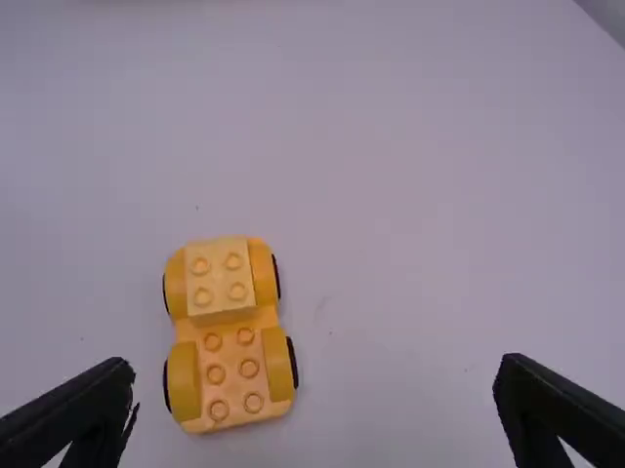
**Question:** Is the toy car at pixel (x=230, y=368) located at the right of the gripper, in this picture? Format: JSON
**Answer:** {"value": false}

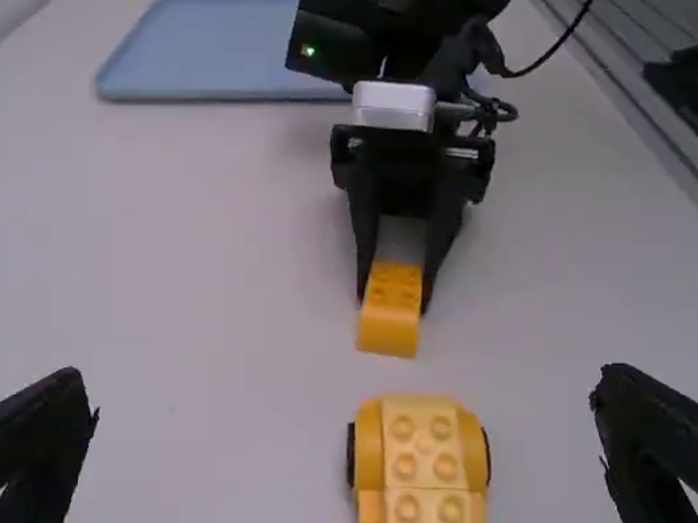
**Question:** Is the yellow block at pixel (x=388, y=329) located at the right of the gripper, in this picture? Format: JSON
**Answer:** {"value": true}

